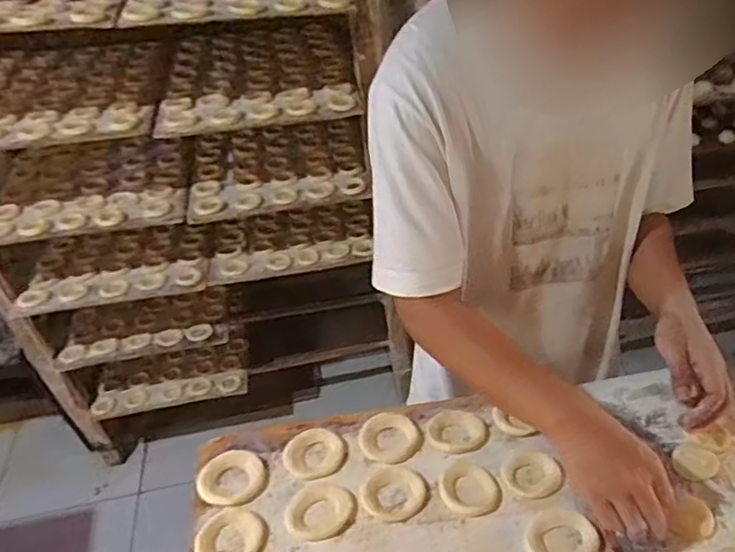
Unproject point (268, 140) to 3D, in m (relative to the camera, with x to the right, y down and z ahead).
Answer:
(-0.246, -0.349, 1.710)

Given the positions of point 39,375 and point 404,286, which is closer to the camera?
point 404,286

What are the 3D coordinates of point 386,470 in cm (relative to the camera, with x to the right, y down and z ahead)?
(2.4, 22.4, 65.3)

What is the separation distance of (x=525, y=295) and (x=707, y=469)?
1.030 feet

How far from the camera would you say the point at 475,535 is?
0.576m

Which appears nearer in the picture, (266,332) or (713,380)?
(713,380)

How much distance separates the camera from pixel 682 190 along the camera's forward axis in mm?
812

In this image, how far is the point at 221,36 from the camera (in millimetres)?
1738

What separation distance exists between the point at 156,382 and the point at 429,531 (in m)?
1.443

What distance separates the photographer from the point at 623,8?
650 millimetres

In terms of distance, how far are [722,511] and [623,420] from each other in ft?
0.530

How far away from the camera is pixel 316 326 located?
2.060m

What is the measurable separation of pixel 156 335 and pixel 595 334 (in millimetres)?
1240

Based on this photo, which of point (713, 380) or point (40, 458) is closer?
point (713, 380)

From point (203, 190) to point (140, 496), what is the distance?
3.128 feet

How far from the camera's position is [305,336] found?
2066 millimetres

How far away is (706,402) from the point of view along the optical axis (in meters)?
0.586

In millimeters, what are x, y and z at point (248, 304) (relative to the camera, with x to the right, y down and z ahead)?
(-360, 103, 1952)

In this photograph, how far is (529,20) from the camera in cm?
73.9

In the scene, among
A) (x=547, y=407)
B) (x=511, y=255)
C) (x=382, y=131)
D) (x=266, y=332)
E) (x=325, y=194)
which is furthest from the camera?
(x=266, y=332)

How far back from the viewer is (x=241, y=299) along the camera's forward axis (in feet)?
6.362

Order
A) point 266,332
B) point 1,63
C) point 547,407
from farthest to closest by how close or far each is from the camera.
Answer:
point 266,332
point 1,63
point 547,407

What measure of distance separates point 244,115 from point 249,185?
0.217m
